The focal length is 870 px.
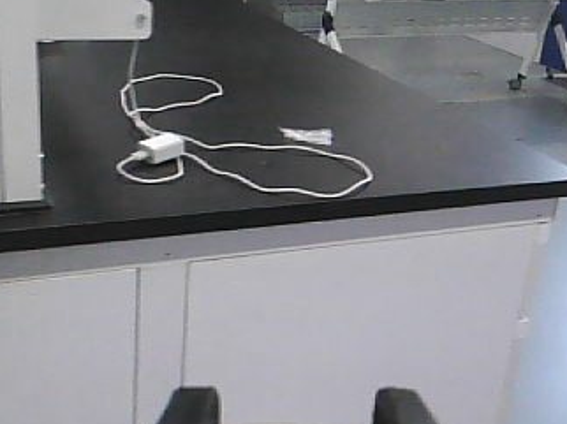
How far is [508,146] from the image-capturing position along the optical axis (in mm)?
1261

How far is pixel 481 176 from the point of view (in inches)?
44.62

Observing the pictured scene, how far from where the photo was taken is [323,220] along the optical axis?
1024 millimetres

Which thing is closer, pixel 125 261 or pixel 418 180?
pixel 125 261

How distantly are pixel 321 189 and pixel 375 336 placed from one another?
0.225m

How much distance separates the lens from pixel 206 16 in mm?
2077

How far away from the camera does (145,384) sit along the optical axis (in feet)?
3.375

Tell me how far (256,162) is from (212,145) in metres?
0.086

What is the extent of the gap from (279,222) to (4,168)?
30.4 centimetres

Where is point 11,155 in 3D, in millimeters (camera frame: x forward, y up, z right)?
(913, 58, -283)

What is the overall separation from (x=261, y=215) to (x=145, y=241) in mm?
134

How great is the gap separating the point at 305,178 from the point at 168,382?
300mm

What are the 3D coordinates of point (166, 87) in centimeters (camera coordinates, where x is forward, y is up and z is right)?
(143.9, 20.6, -19.2)

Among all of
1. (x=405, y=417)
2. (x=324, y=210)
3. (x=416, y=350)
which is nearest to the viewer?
(x=405, y=417)

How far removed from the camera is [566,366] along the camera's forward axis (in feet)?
7.151

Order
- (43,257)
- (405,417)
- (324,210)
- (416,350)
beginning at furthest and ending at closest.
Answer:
(416,350) → (324,210) → (43,257) → (405,417)

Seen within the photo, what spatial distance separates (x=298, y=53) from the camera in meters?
1.758

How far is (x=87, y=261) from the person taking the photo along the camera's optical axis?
3.068 ft

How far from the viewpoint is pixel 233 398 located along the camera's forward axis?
1086mm

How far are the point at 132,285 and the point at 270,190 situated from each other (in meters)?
0.198

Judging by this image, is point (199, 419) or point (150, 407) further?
point (150, 407)

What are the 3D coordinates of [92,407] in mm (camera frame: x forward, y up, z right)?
(1012, -229, -223)
